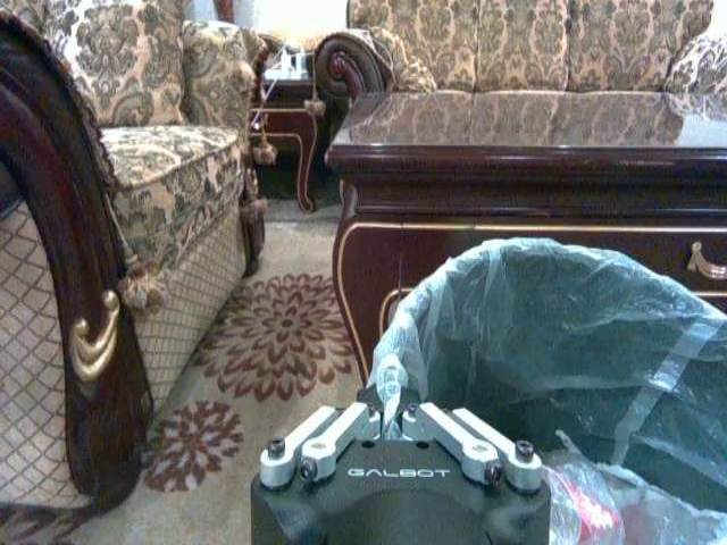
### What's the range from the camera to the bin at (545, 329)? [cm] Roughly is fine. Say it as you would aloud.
Twenty-five centimetres

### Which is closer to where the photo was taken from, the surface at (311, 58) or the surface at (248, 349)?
The surface at (248, 349)

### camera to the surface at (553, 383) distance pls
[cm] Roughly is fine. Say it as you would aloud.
Twenty-six centimetres

